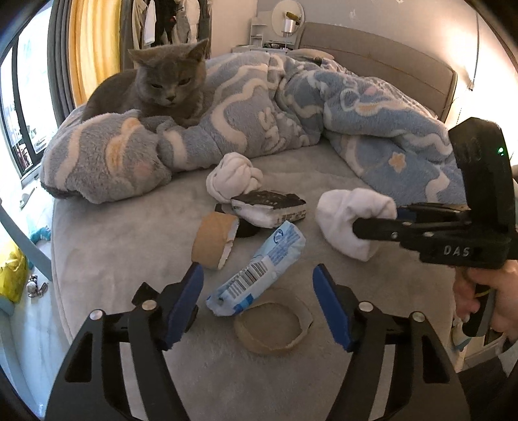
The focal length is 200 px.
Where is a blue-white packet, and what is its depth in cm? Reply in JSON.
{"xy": [281, 250], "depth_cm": 12.0}
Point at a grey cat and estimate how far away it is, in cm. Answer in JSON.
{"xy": [166, 84], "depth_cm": 20.4}
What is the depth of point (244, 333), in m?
0.111
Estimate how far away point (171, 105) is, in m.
0.233
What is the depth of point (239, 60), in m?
0.304
